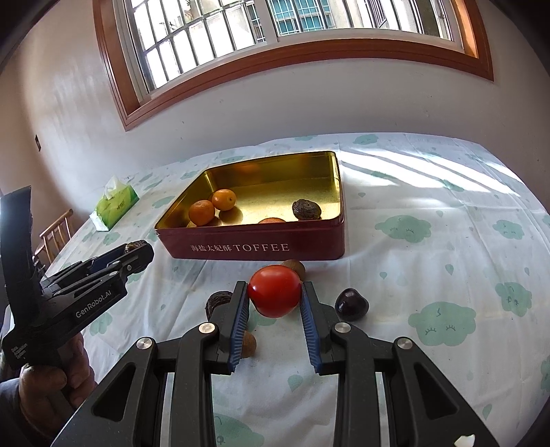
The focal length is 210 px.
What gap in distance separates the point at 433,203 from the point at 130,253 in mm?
365

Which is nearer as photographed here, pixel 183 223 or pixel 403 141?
pixel 183 223

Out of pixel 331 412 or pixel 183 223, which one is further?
pixel 183 223

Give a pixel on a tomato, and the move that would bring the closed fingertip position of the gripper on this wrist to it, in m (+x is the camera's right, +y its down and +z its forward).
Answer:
[274,292], offset (-0.001, -0.006, -0.020)

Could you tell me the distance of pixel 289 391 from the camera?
12.5 cm

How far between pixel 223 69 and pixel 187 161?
337 mm

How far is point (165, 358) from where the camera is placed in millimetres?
63

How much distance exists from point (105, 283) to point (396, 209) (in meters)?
0.310

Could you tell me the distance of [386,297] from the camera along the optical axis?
0.531 ft

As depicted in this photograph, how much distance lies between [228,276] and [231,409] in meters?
0.139

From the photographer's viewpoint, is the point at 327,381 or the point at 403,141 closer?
the point at 327,381

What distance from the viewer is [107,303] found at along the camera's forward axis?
0.105m

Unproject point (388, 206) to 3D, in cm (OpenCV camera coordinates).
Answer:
(15.1, -3.7, 24.8)

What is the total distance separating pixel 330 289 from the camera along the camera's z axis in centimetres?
18.4

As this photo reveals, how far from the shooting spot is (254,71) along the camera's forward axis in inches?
20.27

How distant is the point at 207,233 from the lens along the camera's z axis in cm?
22.2

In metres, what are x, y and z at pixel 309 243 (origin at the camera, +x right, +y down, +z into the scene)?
(0.034, 0.008, 0.201)

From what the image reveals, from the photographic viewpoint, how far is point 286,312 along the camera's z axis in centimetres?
11.4
